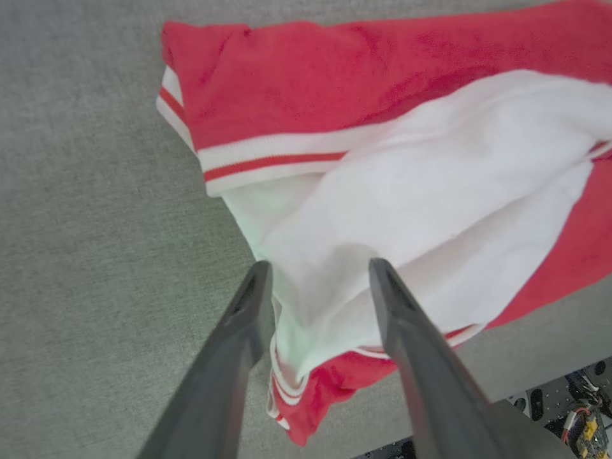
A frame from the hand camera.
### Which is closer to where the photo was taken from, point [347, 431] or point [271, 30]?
That would be point [271, 30].

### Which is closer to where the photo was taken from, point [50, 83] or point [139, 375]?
That would be point [50, 83].

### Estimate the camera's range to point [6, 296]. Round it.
Somewhere near 6 in.

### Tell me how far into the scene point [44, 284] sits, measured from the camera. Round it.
Around 6 in.

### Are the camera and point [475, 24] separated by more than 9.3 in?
no

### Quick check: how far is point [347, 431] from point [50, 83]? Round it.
I get 9 in.

